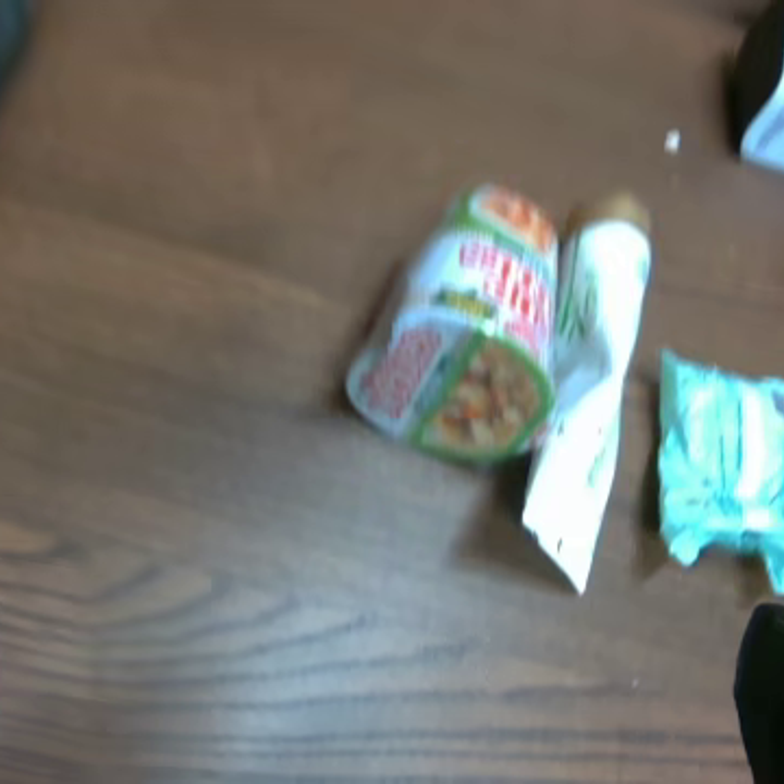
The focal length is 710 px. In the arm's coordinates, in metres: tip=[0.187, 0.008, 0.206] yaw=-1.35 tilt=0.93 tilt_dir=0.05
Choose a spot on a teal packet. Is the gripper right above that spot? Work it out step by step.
Teal packet: at (730, 436)
Spot straight below the gripper: (229, 706)
Gap right in the image ≈ 0.240 m
Gap up in the image ≈ 0.128 m
Image right, in the arm's axes = (cos(yaw), sin(yaw)) = (cos(-1.35), sin(-1.35)) = (0.219, -0.976)
Image up, in the arm's axes = (-sin(yaw), cos(yaw)) = (0.976, 0.219)
Move = gap right × image right + gap up × image up = 0.240 × (0.219, -0.976) + 0.128 × (0.976, 0.219) = (0.177, -0.206) m
Target = tip + move = (0.187, 0.008) + (0.177, -0.206) = (0.364, -0.198) m
Length of the move = √(0.177² + (-0.206)²) = 0.272 m
Lined up (within 0.02 m)? 0.272 ≥ 0.02, so no
